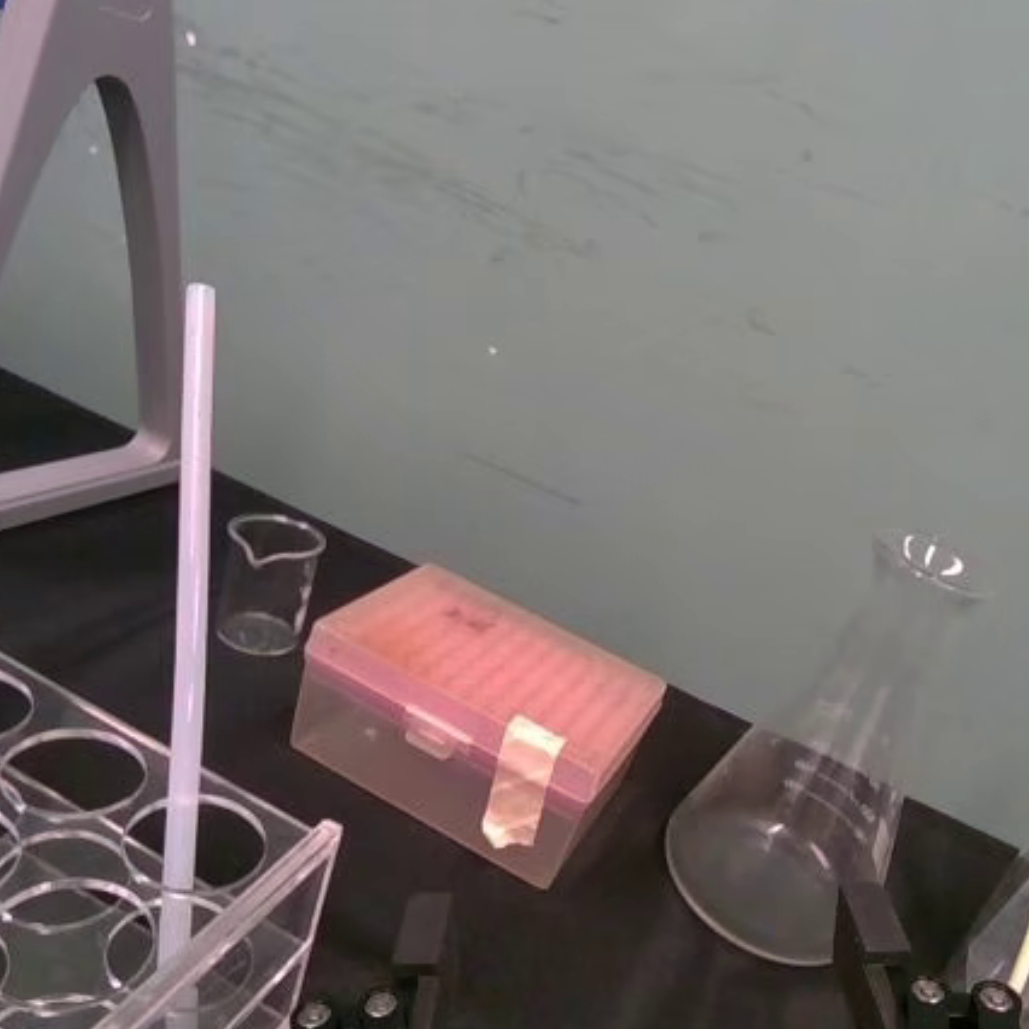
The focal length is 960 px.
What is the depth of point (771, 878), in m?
0.332
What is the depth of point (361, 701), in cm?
33.5
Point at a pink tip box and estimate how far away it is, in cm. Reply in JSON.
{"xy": [467, 711], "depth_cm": 32.6}
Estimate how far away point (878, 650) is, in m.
0.313
